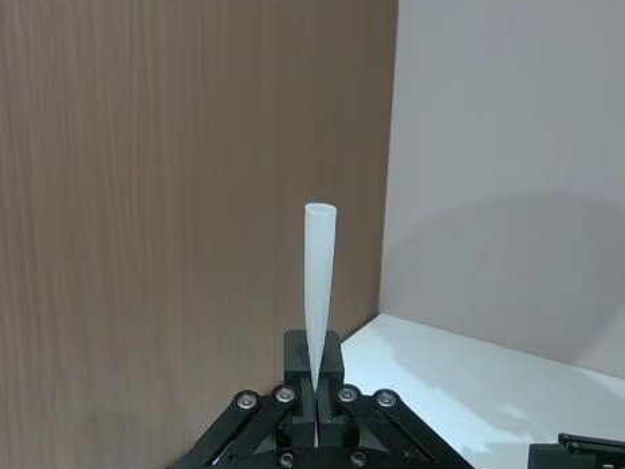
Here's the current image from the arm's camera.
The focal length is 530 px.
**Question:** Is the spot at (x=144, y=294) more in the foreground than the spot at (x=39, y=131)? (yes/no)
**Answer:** no

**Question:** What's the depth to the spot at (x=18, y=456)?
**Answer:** roughly 14.5 inches

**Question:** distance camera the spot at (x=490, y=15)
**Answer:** roughly 26.2 inches

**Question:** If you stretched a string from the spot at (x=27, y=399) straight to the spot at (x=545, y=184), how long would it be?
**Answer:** roughly 24.5 inches

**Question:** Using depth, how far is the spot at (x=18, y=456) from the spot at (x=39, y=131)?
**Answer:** roughly 9.1 inches

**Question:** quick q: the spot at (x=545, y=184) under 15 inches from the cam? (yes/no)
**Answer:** no

